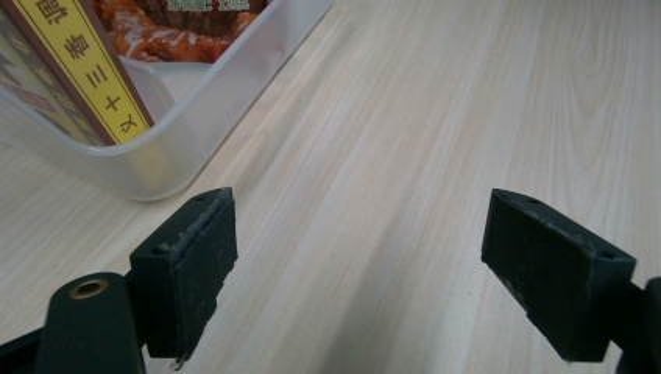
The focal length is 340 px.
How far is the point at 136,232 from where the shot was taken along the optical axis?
15.9 cm

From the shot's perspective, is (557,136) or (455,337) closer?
(455,337)

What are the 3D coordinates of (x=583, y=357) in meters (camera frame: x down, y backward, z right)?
(0.034, -0.066, 0.050)

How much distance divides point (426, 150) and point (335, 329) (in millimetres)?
106

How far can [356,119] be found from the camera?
198 millimetres

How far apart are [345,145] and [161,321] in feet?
0.46

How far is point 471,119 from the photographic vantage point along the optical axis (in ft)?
0.66

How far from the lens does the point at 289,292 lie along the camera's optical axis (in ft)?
0.48

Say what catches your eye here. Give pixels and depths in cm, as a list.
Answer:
- box [86,70]: 11.4 cm

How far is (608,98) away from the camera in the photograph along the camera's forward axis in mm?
211

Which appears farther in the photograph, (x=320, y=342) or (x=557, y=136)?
(x=557, y=136)

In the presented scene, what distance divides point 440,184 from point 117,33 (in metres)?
0.20

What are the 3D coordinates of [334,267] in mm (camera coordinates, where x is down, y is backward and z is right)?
(36, -152, 2)

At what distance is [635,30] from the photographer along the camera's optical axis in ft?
0.82

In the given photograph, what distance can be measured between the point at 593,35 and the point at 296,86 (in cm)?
22.0

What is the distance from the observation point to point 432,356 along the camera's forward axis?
5.28 inches

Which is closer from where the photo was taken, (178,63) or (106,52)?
(106,52)

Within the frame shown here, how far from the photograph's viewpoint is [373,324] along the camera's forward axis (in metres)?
0.14
